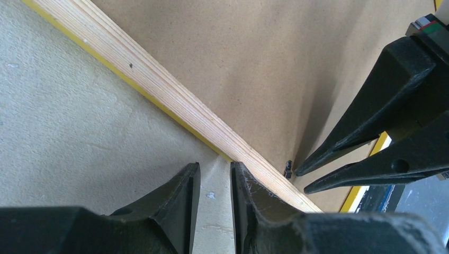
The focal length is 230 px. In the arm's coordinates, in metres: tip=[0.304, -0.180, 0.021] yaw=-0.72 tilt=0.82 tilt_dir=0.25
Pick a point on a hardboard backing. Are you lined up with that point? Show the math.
Hardboard backing: pixel (271, 58)
Going straight down, the gripper lands at: (207, 162)
Offset right in the image ≈ 0.047 m
Offset up in the image ≈ 0.072 m
Image right, in the arm's axes = (cos(yaw), sin(yaw)) = (cos(-0.72), sin(-0.72)) = (0.752, -0.659)
Image up, in the arm's axes = (-sin(yaw), cos(yaw)) = (0.659, 0.752)
Move = offset right × image right + offset up × image up = 0.047 × (0.752, -0.659) + 0.072 × (0.659, 0.752) = (0.083, 0.023) m
Goal = tip + move = (0.304, -0.180) + (0.083, 0.023) = (0.387, -0.157) m
Length of the move = √(0.083² + 0.023²) = 0.086 m
Lined up (within 0.02 m)? 0.086 ≥ 0.02, so no
